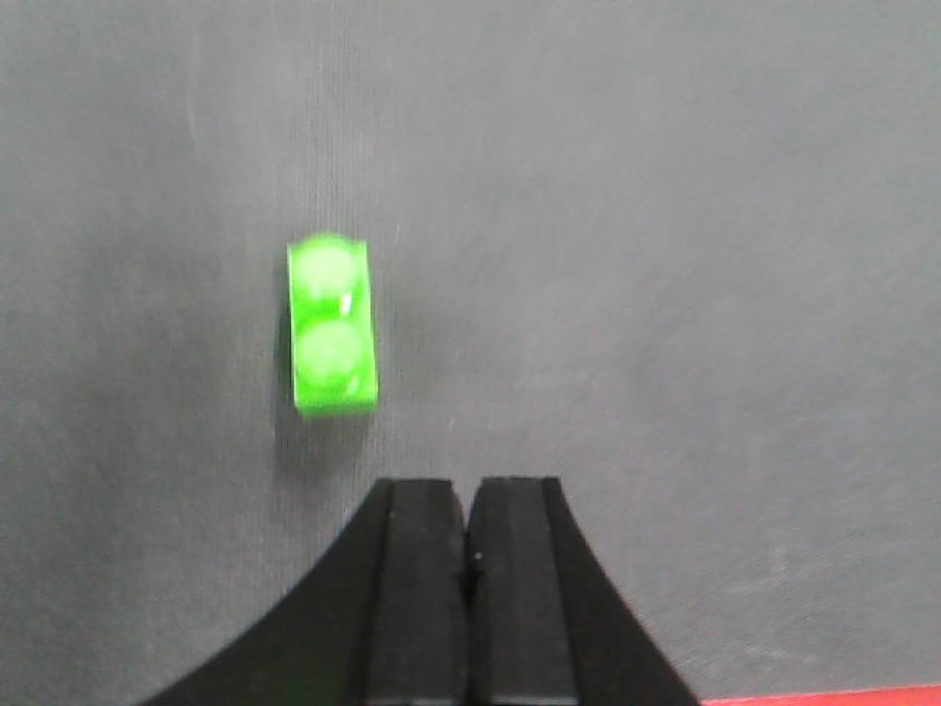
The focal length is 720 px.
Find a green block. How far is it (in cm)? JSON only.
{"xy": [334, 378], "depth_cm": 27.3}
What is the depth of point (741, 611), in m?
0.308
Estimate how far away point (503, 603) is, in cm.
8.5
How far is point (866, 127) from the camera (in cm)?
37.8
